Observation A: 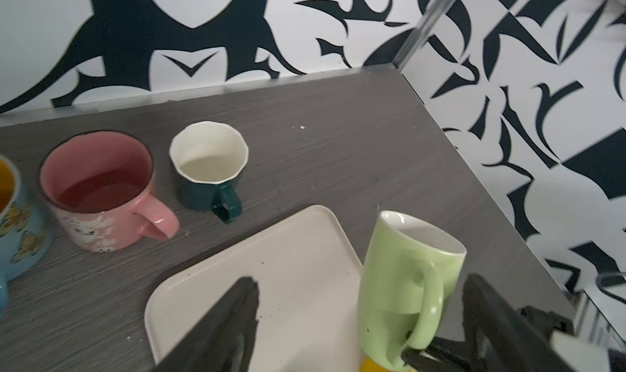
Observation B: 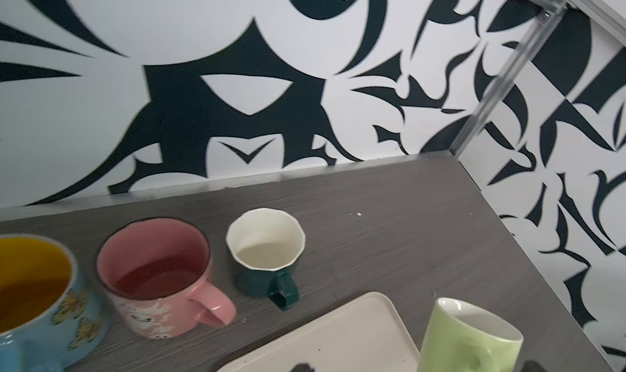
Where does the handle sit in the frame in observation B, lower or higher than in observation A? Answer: lower
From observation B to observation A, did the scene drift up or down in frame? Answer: up
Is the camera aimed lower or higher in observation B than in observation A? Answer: higher
